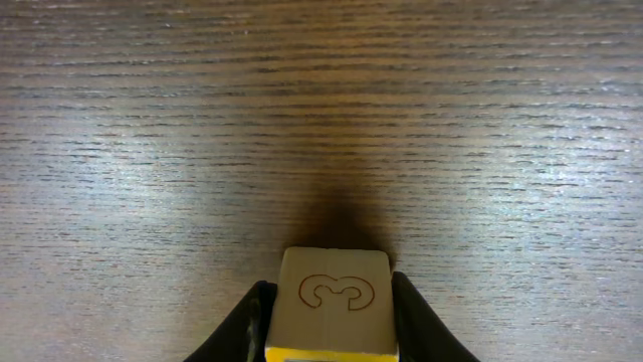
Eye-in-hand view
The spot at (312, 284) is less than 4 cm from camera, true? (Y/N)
N
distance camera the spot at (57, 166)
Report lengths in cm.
8.5 cm
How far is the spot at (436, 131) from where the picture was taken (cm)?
7.0 cm
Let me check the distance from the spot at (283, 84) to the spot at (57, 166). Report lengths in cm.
6.6 cm
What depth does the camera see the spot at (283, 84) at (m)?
0.067 m
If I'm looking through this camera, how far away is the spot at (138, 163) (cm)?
8.2 cm
